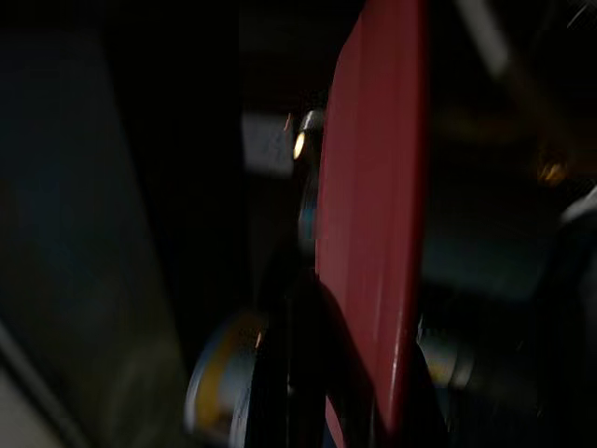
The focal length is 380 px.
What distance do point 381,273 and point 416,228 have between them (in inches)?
0.42

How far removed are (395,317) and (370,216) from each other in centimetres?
2.0

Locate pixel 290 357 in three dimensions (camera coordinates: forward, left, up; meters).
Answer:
(0.075, 0.001, -0.029)

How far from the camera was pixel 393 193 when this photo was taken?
6.5cm

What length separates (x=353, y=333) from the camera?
0.240 feet

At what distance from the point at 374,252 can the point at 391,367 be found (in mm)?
20

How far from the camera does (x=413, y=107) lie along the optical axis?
0.208 ft

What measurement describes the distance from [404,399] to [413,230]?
1.13 inches

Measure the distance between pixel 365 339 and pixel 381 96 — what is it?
4.7cm

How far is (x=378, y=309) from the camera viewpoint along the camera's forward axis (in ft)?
0.214

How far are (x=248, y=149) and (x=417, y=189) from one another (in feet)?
1.774

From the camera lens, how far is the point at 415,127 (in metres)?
0.063

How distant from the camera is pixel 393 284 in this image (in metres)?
0.062

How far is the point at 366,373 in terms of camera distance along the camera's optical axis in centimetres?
6.7

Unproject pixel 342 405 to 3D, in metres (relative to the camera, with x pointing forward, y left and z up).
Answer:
(0.072, -0.009, -0.037)

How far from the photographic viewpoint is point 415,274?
6.0cm

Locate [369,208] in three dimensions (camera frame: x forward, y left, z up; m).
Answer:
(0.074, -0.014, 0.001)

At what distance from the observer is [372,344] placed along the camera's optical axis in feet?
0.216
